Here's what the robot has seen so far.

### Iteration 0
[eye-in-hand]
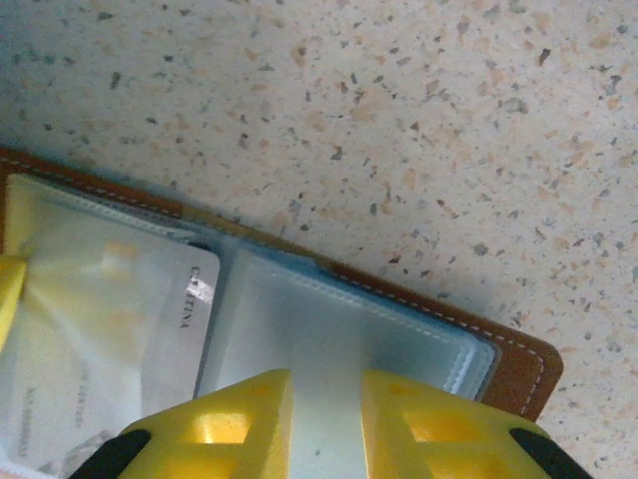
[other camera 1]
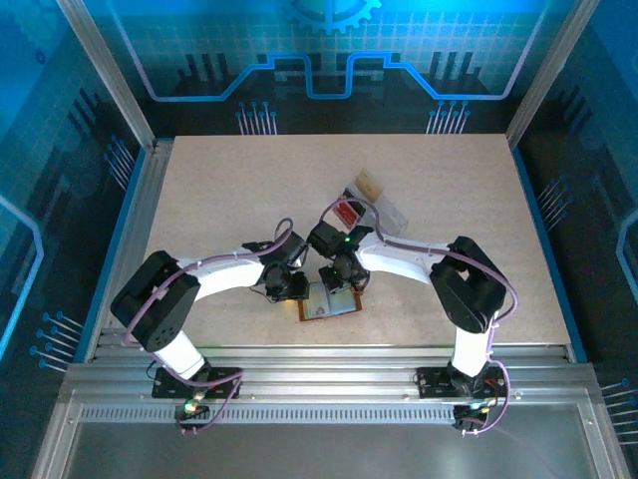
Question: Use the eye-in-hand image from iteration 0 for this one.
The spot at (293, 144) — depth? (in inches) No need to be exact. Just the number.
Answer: 4


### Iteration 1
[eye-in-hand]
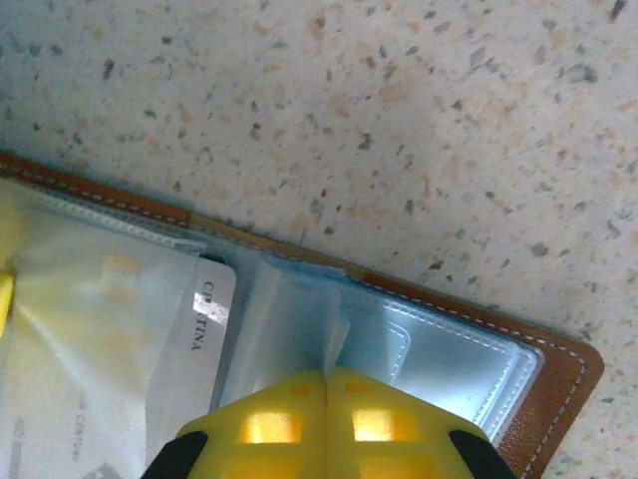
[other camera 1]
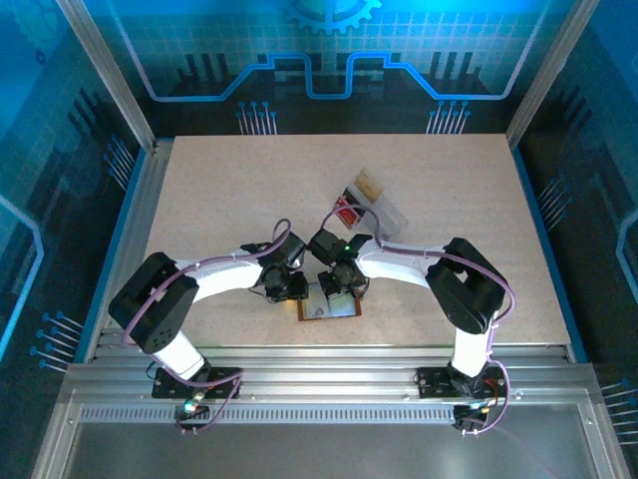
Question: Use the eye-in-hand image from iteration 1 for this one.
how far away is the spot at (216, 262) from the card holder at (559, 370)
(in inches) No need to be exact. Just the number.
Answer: 3


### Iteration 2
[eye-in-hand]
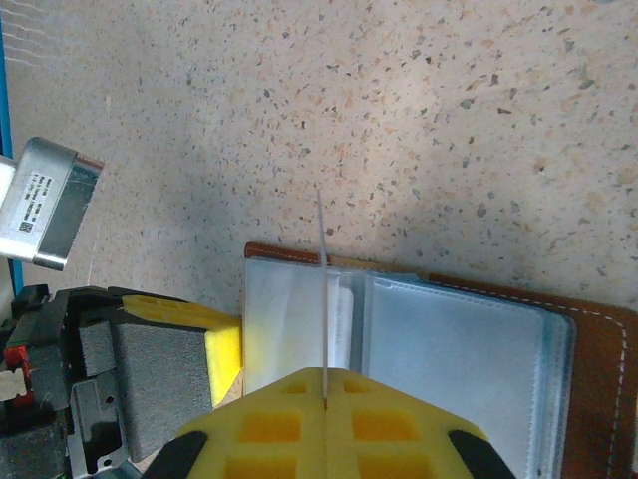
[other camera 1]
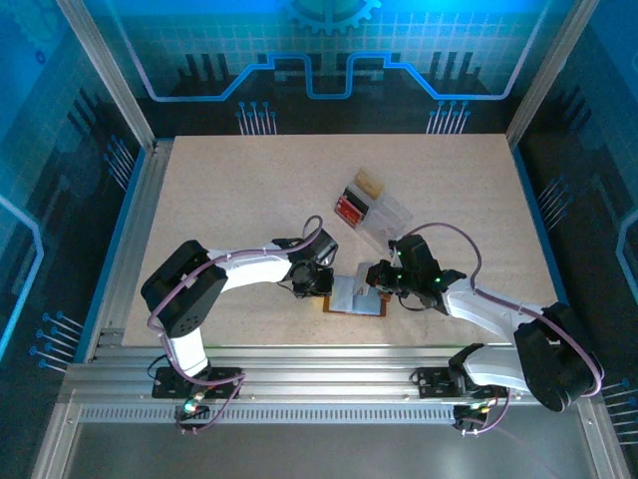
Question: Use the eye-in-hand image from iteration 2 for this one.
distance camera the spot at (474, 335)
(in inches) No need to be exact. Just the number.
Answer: 4

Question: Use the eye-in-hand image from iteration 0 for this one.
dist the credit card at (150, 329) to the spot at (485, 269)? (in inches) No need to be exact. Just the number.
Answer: 4

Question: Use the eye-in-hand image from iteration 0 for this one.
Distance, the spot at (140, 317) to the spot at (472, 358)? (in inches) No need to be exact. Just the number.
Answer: 4

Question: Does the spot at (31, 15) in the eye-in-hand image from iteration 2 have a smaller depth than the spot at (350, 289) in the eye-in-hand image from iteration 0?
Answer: no

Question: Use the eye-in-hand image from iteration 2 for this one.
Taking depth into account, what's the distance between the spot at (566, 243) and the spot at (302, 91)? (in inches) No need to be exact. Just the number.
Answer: 5

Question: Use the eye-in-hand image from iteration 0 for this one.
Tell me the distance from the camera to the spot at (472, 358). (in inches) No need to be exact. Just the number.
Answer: 4

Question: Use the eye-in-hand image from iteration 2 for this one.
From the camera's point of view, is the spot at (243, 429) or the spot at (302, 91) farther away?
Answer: spot at (302, 91)

